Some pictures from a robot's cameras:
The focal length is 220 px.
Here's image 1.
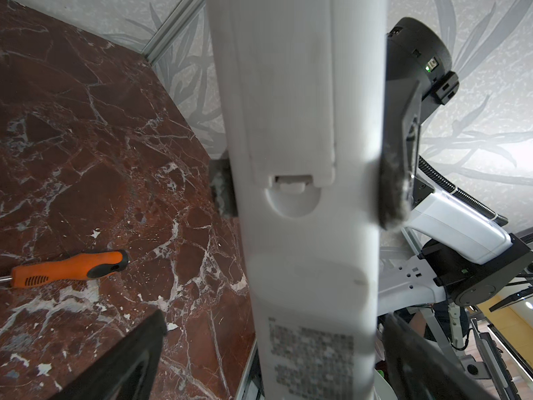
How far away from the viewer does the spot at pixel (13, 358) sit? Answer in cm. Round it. The spot at pixel (13, 358) lies at roughly 20 cm from the camera.
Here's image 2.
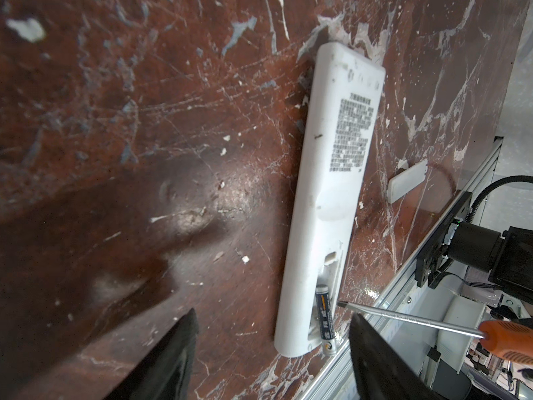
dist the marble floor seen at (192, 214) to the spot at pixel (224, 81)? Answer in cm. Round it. The straight-line distance between the marble floor seen at (192, 214) and the spot at pixel (224, 81) is 6 cm.
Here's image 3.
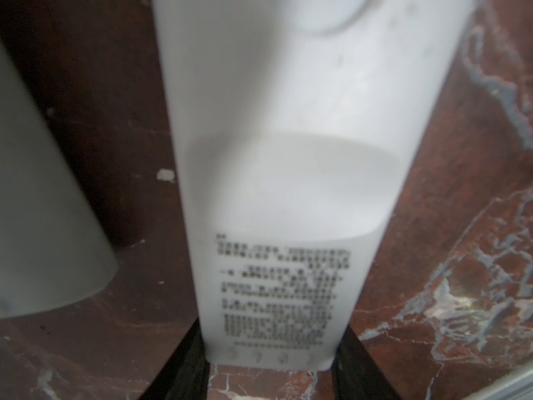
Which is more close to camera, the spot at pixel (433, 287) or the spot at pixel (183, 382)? For the spot at pixel (433, 287) versus the spot at pixel (183, 382), closer to the camera is the spot at pixel (183, 382).
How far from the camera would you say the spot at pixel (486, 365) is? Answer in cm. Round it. The spot at pixel (486, 365) appears at a camera distance of 11 cm.
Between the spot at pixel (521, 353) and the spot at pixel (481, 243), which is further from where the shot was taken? When the spot at pixel (481, 243) and the spot at pixel (521, 353) are compared by camera distance, the farther is the spot at pixel (521, 353).
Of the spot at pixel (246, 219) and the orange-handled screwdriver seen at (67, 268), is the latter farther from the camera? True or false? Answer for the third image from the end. True.
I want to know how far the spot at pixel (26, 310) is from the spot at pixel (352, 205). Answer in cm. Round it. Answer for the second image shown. The Euclidean distance from the spot at pixel (26, 310) to the spot at pixel (352, 205) measures 16 cm.
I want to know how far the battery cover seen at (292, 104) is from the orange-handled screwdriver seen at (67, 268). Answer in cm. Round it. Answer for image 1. The straight-line distance between the battery cover seen at (292, 104) and the orange-handled screwdriver seen at (67, 268) is 31 cm.
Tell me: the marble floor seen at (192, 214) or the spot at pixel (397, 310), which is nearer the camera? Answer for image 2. Between the marble floor seen at (192, 214) and the spot at pixel (397, 310), the one that comes first in depth is the marble floor seen at (192, 214).
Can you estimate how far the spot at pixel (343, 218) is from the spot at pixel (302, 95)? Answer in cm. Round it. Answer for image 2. The spot at pixel (343, 218) lies at a distance from the spot at pixel (302, 95) of about 7 cm.
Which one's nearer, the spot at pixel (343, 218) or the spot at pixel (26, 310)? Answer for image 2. Depth-wise, of the spot at pixel (343, 218) and the spot at pixel (26, 310), the nearer is the spot at pixel (26, 310).
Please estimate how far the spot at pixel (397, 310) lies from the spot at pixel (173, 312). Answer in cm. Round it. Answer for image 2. Straight-line distance, the spot at pixel (397, 310) to the spot at pixel (173, 312): 35 cm.
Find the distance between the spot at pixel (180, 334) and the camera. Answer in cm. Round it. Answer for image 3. The camera is separated from the spot at pixel (180, 334) by 10 cm.
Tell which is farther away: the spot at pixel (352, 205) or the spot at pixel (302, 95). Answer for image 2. When the spot at pixel (352, 205) and the spot at pixel (302, 95) are compared by camera distance, the farther is the spot at pixel (352, 205).
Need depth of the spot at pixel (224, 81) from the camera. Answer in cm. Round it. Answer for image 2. Measured from the camera, the spot at pixel (224, 81) is 10 cm away.
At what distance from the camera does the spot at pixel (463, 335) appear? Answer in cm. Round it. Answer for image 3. The depth at the spot at pixel (463, 335) is 10 cm.
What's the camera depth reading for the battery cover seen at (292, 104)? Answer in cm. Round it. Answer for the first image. The depth of the battery cover seen at (292, 104) is 6 cm.
